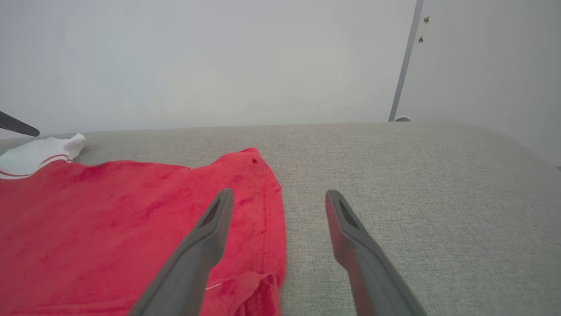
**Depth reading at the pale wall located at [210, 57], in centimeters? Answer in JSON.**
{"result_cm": 48.5}

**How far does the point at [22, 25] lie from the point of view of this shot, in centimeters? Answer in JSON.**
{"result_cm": 44.7}

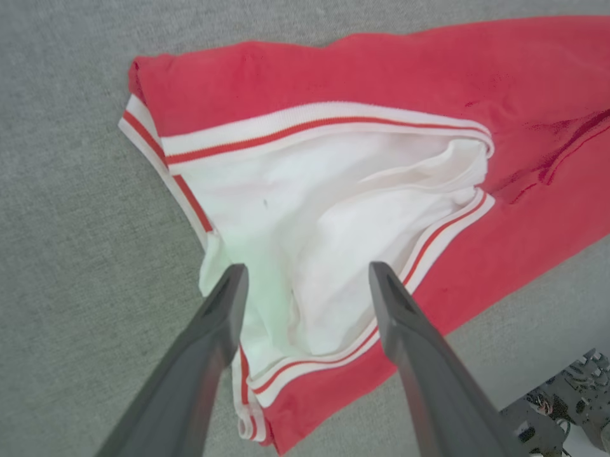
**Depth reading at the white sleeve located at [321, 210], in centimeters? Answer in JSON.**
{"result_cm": 16.2}

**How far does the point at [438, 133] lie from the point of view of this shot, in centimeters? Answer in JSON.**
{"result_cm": 17.4}

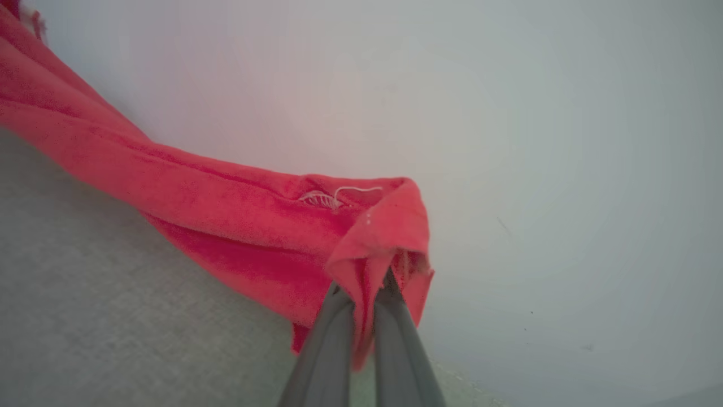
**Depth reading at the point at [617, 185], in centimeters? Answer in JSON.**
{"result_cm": 19.1}

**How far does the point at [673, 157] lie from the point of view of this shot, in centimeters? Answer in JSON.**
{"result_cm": 16.9}

